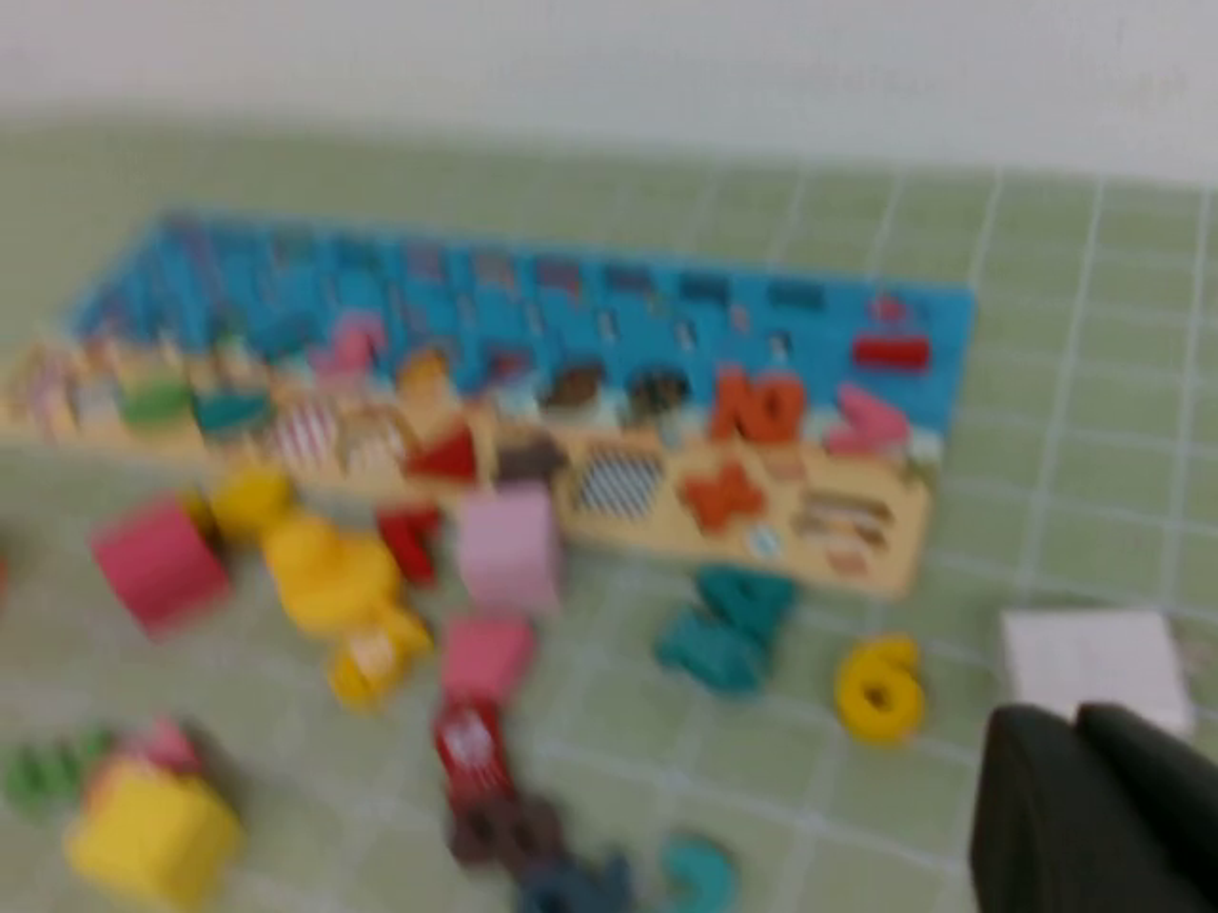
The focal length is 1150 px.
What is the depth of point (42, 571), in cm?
50.6
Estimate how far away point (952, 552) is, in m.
0.456
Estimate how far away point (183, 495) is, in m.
0.511
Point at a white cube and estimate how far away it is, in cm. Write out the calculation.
Location: (1095, 659)
Endpoints: (1006, 671), (1181, 674)
Span in pixels = √((1181 − 1006)² + (674 − 671)²) = 175 px
Physical span ≈ 5.5 cm
Depth = focal length × physical span / span in pixels = 1150 × 5.5 / 175 = 36.1 cm
